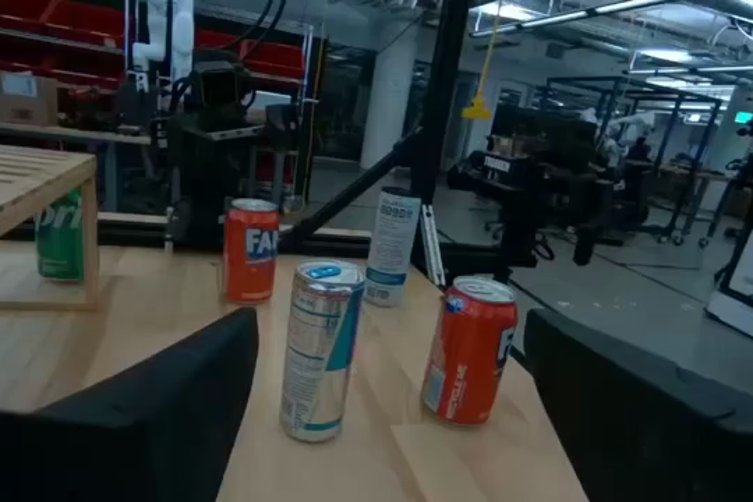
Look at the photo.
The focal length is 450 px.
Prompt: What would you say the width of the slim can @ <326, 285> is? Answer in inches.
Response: 1.9 inches.

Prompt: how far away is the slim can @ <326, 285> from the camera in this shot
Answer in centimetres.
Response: 31.7 centimetres.

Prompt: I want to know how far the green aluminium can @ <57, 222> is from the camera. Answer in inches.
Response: 20.4 inches.

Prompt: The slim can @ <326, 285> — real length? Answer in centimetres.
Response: 14.3 centimetres.

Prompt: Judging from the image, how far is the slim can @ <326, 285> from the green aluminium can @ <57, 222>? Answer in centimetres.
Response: 38.9 centimetres.

